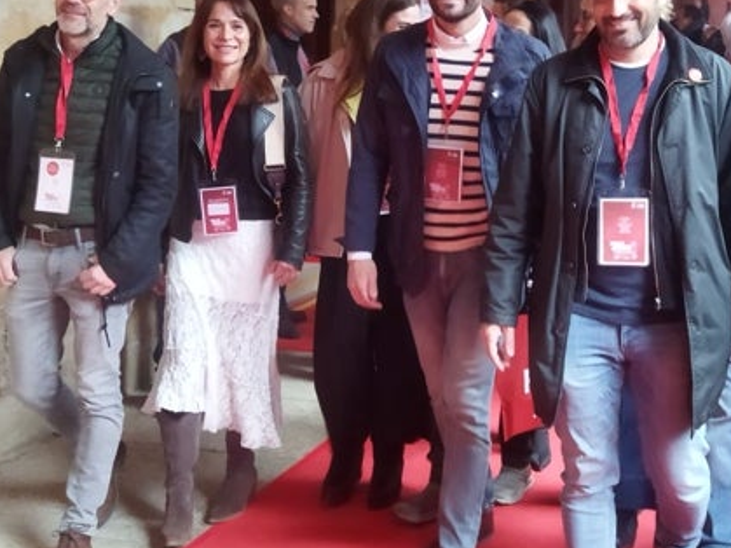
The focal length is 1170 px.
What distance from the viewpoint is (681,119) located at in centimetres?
237

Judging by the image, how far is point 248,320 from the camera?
133 inches

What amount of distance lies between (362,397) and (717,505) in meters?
1.12

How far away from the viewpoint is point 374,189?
2.92 meters

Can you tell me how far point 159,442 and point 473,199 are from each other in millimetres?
1867

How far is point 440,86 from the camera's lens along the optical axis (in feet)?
9.05

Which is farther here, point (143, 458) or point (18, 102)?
point (143, 458)

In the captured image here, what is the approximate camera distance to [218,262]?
3354 mm

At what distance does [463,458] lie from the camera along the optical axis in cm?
282

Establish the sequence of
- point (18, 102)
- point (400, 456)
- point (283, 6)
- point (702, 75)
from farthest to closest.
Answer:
point (283, 6) > point (400, 456) > point (18, 102) > point (702, 75)

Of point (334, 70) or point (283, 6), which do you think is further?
point (283, 6)

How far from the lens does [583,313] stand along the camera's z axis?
248cm

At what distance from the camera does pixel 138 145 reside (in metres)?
3.10

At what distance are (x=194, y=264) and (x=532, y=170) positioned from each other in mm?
1211

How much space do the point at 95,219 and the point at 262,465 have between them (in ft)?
4.00

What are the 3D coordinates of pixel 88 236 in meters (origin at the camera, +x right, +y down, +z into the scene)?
(-0.73, -0.10, 3.16)

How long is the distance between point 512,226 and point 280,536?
137 cm

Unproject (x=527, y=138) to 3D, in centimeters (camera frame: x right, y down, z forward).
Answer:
(35, -29, 248)

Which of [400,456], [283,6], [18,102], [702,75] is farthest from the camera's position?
[283,6]

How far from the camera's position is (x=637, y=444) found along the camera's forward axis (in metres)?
3.04

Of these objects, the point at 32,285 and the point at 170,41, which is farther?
the point at 170,41

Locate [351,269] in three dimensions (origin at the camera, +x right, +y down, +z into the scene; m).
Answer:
(-0.03, -0.01, 2.88)

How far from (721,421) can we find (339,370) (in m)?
1.18
